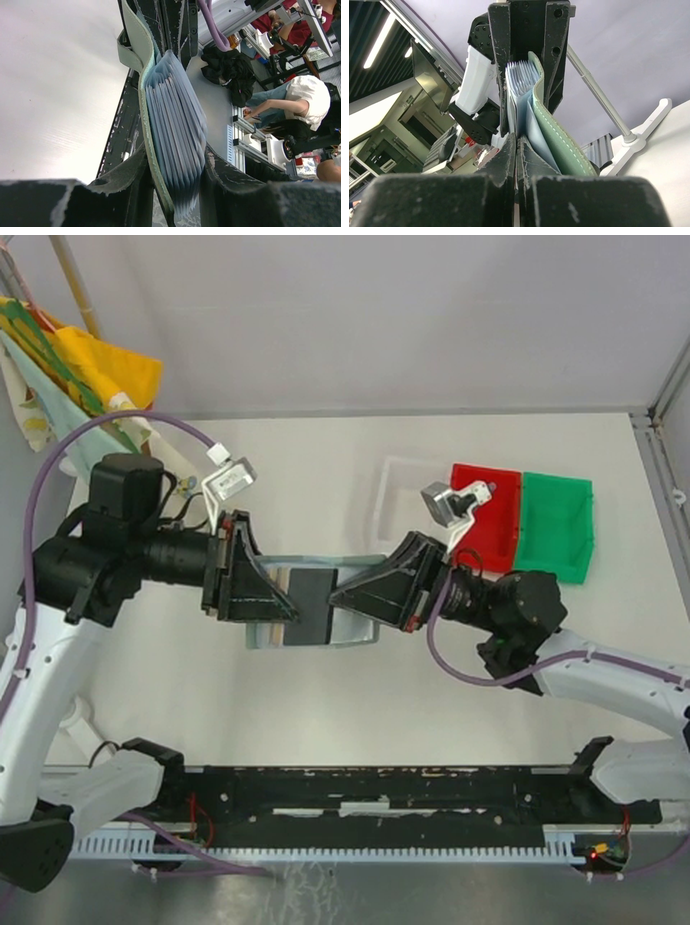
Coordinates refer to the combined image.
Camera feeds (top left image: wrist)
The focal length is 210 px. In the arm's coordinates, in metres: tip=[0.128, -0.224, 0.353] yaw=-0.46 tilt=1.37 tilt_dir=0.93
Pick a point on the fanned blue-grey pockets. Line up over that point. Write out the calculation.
Fanned blue-grey pockets: pixel (176, 123)
Going straight down, the gripper lands at: (59, 181)
Error right in the picture ≈ -0.036 m (measured parallel to the ground, though from here the point appears right of the landing spot)
Error up in the picture ≈ -0.009 m (measured parallel to the ground, though from here the point appears above the landing spot)
Picture right, in the arm's axes = (cos(yaw), sin(yaw)) = (cos(-0.46), sin(-0.46)) = (0.896, -0.444)
Picture up, in the arm's axes = (-sin(yaw), cos(yaw)) = (0.444, 0.896)
Move = error right · picture right + error up · picture up = -0.036 · (0.896, -0.444) + (-0.009) · (0.444, 0.896) = (-0.036, 0.008) m
New position = tip + move = (0.128, -0.224) + (-0.036, 0.008) = (0.092, -0.216) m
Length of the move = √((-0.036)² + 0.008²) = 0.037 m
Lined up before the move (within 0.02 m)? 0.037 ≥ 0.02, so no
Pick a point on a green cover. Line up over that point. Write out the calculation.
Green cover: pixel (142, 94)
Going straight down, the gripper lands at: (59, 181)
Error right in the picture ≈ -0.047 m (measured parallel to the ground, though from here the point appears right of the landing spot)
Error up in the picture ≈ 0.007 m
Picture right, in the arm's axes = (cos(yaw), sin(yaw)) = (cos(-0.46), sin(-0.46)) = (0.896, -0.444)
Picture up, in the arm's axes = (-sin(yaw), cos(yaw)) = (0.444, 0.896)
Move = error right · picture right + error up · picture up = -0.047 · (0.896, -0.444) + 0.007 · (0.444, 0.896) = (-0.039, 0.027) m
New position = tip + move = (0.128, -0.224) + (-0.039, 0.027) = (0.089, -0.197) m
Length of the move = √((-0.039)² + 0.027²) = 0.047 m
Lined up before the move (within 0.02 m)? 0.047 ≥ 0.02, so no
